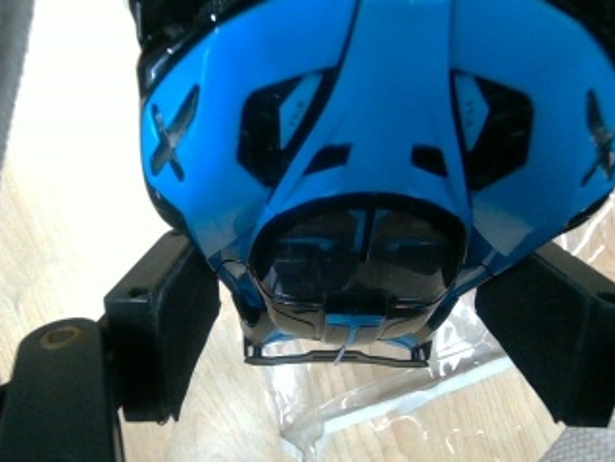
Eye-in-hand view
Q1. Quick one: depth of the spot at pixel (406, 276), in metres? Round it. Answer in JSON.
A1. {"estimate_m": 0.07}

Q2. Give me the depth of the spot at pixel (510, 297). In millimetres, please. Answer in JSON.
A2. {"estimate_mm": 88}

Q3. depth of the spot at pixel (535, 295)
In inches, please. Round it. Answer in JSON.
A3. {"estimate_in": 3}

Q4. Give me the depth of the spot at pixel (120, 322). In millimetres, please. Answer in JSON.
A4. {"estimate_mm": 68}

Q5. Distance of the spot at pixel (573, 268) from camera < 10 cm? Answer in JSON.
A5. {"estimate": true}

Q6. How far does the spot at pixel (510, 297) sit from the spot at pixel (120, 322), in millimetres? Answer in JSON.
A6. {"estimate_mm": 76}

